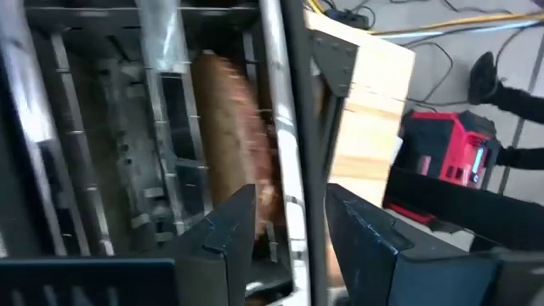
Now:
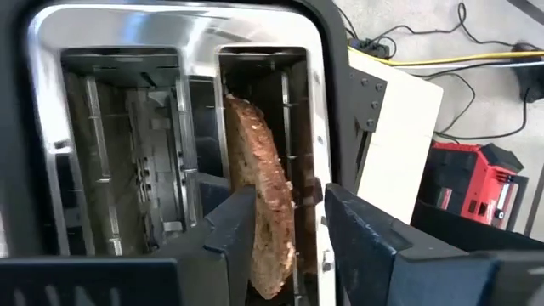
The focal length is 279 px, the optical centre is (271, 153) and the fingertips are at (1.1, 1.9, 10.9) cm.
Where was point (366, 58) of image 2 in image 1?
[340, 24]
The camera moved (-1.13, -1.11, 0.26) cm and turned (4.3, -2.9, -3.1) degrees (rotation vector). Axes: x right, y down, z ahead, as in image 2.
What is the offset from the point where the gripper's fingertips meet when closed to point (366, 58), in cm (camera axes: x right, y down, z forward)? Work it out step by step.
Match in image 1: (340, 24)
Lens distortion: small
Corrected for the turn = (340, 24) rotated by (-4.3, 2.9, 3.1) degrees = (359, 51)
Shift in x = 359 - 366 = -7 px, too small to triangulate
Depth ≈ 32.2 cm
Right of the camera ≈ 11.1 cm
Down from the camera ≈ -11.1 cm
Offset = (right, down, depth) - fingertips = (11.1, -11.1, 32.2) - (1.1, 1.9, 10.9) = (10.0, -13.0, 21.3) cm
Between the fingers? no
